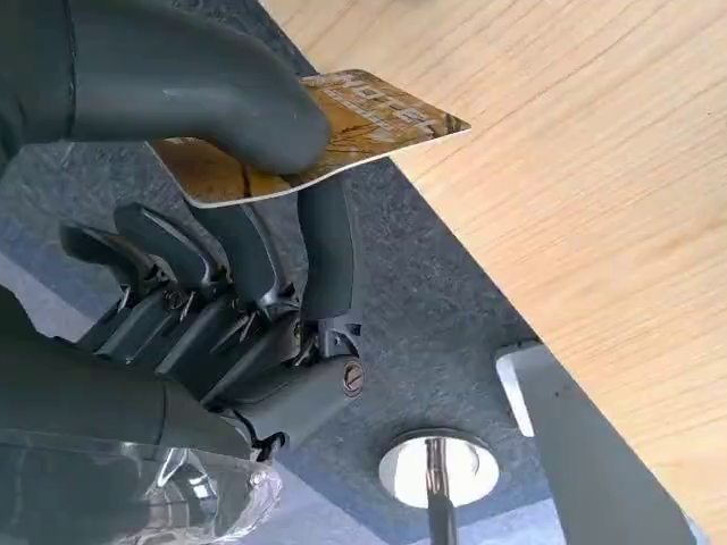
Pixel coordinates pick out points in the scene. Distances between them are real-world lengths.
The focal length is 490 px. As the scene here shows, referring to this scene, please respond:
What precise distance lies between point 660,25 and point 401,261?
2.979ft

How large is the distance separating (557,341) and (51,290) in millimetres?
1311

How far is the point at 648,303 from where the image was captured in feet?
0.840

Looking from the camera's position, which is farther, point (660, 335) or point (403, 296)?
point (403, 296)

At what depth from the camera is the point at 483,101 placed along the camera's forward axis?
0.666 feet

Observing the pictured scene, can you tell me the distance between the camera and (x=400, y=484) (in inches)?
57.83

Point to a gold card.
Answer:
(335, 135)

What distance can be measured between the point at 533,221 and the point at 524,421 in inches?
48.67

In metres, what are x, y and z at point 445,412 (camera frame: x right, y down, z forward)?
(0.221, 0.384, 1.368)

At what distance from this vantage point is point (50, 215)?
3.579 feet

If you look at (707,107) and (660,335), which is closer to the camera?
(707,107)

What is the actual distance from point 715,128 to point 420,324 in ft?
3.289

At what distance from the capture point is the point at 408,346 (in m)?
1.235

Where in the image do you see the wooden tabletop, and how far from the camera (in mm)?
[653, 204], 227 mm

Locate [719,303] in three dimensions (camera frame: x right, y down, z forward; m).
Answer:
(0.173, 0.015, 0.256)

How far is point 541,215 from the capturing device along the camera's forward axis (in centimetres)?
23.1

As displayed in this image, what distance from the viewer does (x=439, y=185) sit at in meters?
0.223

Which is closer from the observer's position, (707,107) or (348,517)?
(707,107)

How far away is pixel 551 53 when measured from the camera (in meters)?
0.193
